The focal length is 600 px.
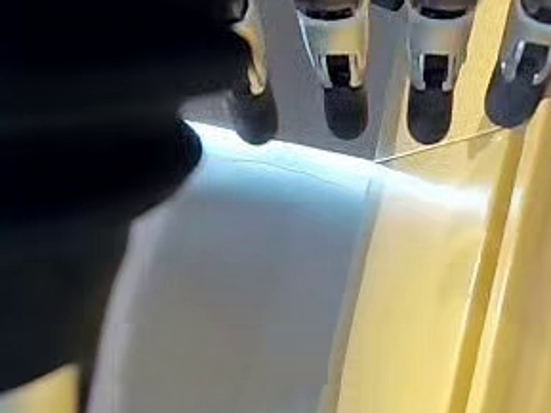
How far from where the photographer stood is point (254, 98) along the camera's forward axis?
0.647 feet

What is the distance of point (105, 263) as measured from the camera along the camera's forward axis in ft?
0.259

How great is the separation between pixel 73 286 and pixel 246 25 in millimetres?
62

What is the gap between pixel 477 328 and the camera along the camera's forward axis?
0.146 meters

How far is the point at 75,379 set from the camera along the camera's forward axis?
0.282 ft

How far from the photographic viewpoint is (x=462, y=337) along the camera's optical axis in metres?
0.148

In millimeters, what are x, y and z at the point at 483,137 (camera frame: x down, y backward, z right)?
(-18, -150, 54)

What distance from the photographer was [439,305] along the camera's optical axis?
19.9cm

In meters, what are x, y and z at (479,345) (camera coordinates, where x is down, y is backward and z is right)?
(0.035, -0.145, 0.051)

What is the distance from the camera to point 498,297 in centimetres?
14.2

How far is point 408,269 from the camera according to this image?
22.7 cm

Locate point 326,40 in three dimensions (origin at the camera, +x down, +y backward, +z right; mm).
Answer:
(-36, -131, 11)

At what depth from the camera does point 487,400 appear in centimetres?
14.2

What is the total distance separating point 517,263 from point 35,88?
115mm
